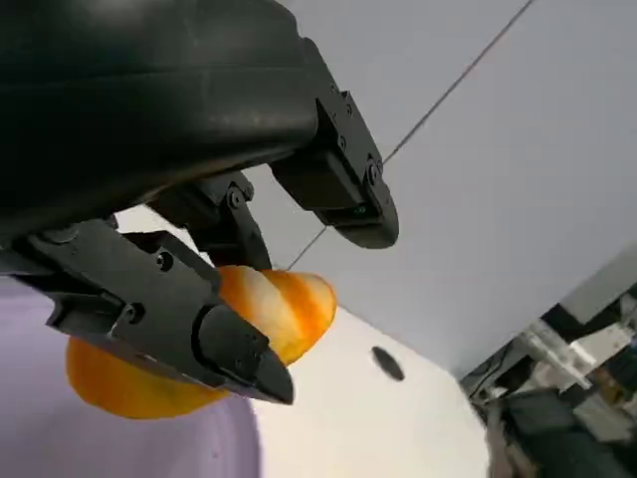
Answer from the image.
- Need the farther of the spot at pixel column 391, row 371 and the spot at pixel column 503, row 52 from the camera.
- The spot at pixel column 391, row 371
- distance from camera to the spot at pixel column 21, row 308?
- 233 mm
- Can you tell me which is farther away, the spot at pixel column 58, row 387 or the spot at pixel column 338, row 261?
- The spot at pixel column 338, row 261
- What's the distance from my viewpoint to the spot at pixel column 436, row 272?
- 496 mm
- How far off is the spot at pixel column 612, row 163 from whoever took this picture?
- 433 mm
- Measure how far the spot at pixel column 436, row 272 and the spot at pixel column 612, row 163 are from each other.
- 229 mm
